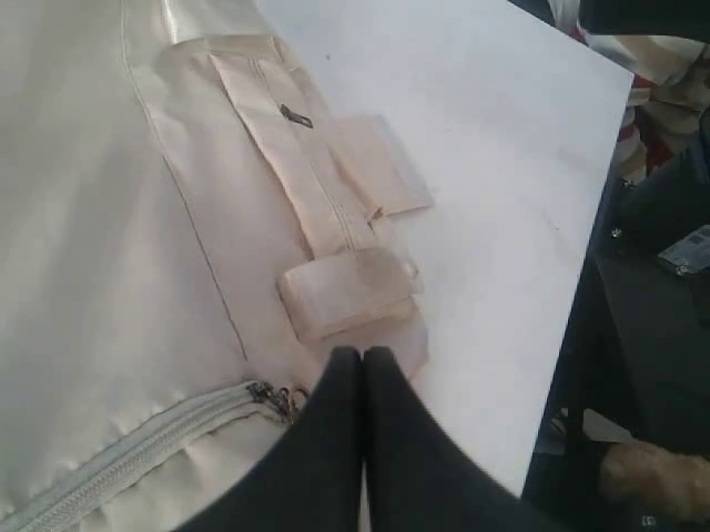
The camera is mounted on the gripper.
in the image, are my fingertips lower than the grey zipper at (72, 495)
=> No.
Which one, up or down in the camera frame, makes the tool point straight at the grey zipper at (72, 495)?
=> Down.
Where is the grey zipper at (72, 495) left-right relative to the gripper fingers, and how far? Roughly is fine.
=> Left by 0.14 m.
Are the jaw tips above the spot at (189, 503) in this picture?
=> Yes.
